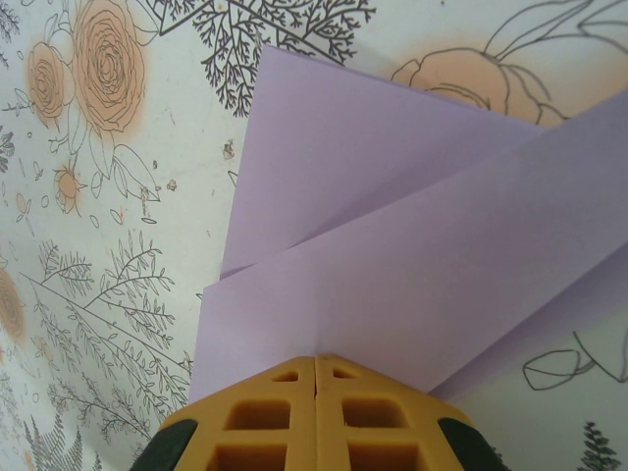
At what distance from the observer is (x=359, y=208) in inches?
3.00

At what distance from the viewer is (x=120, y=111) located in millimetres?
119

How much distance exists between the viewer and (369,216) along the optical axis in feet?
0.246

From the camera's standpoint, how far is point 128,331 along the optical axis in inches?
5.70

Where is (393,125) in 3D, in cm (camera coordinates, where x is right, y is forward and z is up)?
(1.4, 6.9, 2.0)

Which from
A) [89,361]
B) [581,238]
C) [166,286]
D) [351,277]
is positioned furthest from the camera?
[89,361]

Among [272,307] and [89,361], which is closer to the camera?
[272,307]

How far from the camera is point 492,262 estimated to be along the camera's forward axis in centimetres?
6.4

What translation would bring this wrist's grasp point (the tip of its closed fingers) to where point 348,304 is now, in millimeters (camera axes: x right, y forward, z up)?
(7, -12, 19)

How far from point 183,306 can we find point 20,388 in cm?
19.8

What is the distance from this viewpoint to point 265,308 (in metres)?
0.096

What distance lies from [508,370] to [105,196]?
13.2cm

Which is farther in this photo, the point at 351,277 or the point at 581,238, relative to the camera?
the point at 351,277

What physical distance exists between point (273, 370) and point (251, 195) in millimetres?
40

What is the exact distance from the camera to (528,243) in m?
0.060

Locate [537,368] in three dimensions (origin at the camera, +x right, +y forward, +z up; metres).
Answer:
(0.038, 0.066, -0.023)

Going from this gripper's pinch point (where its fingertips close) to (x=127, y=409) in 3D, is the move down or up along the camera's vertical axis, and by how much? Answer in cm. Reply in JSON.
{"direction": "down", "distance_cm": 3.9}

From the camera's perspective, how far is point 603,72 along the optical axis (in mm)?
53

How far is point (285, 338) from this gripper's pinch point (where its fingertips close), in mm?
12

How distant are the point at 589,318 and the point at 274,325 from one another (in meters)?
0.065

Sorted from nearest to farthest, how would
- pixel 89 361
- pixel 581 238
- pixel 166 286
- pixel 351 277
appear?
pixel 581 238 → pixel 351 277 → pixel 166 286 → pixel 89 361

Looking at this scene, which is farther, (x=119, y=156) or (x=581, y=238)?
(x=119, y=156)

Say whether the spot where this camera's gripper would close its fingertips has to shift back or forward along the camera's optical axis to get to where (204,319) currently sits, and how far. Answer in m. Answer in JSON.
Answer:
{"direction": "forward", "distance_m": 0.019}

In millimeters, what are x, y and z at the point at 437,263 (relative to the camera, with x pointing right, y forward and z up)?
(22, 69, -5)

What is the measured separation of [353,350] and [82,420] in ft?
0.578

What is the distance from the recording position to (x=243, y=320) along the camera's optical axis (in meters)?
0.102
